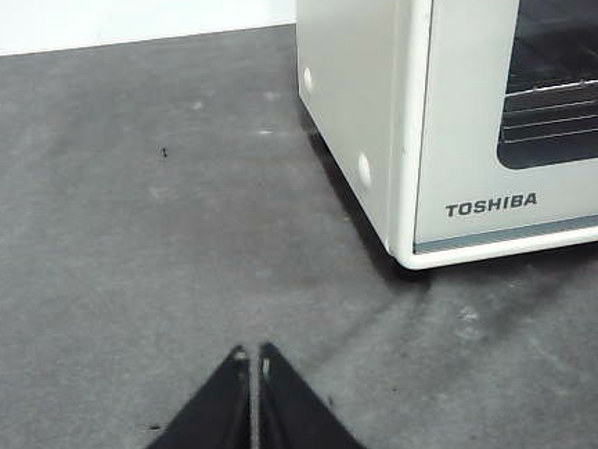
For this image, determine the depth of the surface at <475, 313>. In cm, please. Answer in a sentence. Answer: Measured from the camera, the surface at <475, 313> is 30.2 centimetres away.
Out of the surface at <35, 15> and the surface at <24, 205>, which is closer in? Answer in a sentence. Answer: Of the surface at <35, 15> and the surface at <24, 205>, the lower depth value goes to the surface at <24, 205>.
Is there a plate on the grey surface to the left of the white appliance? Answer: No, there is not.
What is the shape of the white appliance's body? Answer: Box-shaped with rounded edges
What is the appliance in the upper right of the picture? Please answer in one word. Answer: Oven
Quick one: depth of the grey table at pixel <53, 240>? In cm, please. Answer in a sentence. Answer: The z-distance from the camera to the grey table at pixel <53, 240> is 36.3 centimetres.
